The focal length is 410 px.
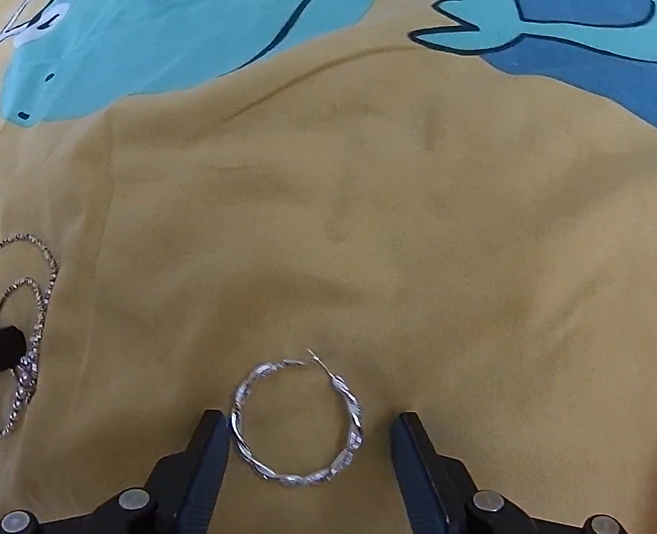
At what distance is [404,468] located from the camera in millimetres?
94

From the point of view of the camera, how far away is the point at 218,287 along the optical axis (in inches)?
5.10

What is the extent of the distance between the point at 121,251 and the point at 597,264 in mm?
162

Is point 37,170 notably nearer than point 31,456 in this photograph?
No

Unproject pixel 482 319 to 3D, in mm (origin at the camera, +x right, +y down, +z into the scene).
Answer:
(44, 14, 111)

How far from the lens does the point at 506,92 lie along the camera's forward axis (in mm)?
137

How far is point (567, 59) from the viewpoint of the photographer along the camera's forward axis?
140mm

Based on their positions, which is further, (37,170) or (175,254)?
(37,170)

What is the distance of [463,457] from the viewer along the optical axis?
100mm

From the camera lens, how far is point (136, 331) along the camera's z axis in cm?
13.0

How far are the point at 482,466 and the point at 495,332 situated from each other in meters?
0.038

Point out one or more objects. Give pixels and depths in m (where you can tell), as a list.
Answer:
- sheet (367, 235): 0.127 m
- twisted silver hoop earring (297, 424)

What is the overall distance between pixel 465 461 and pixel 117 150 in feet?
0.569

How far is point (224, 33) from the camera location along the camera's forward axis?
18.4 cm

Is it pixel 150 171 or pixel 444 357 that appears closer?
pixel 444 357

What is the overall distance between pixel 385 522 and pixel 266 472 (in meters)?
0.038

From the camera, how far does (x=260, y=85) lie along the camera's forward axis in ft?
0.495

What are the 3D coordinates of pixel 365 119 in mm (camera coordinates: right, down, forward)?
(14, -53, 141)
